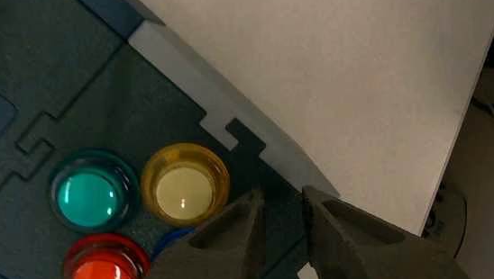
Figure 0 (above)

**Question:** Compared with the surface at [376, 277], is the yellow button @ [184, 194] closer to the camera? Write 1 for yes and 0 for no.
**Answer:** 0

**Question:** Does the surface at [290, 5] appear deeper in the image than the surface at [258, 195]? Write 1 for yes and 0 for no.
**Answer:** 1

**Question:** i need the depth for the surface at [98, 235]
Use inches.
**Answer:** 5.9

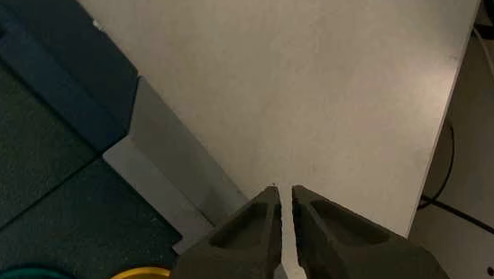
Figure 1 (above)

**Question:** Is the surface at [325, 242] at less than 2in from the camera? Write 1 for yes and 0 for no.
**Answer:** 0

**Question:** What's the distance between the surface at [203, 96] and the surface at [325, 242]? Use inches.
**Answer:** 4.6

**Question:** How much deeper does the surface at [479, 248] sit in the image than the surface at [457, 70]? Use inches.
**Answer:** 8.4

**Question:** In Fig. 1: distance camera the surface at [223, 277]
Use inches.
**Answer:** 3.0

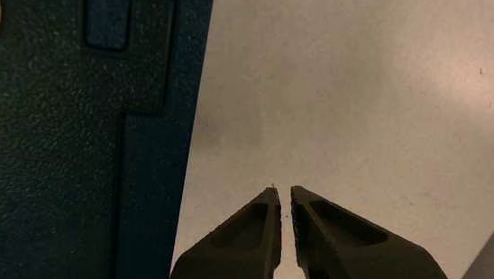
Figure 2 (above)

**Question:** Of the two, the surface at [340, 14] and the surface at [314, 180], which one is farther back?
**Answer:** surface at [314, 180]

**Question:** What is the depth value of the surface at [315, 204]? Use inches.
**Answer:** 4.5

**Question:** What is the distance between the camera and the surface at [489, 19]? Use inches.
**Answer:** 6.5

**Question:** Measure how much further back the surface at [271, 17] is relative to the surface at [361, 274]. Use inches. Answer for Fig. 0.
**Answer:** 5.3

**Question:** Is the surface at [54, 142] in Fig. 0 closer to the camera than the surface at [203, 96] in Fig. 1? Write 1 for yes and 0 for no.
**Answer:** 1

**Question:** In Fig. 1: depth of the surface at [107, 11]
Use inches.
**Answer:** 6.5

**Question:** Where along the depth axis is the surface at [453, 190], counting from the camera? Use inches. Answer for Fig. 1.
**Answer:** 18.6

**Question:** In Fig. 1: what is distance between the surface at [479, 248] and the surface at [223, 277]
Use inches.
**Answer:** 18.0

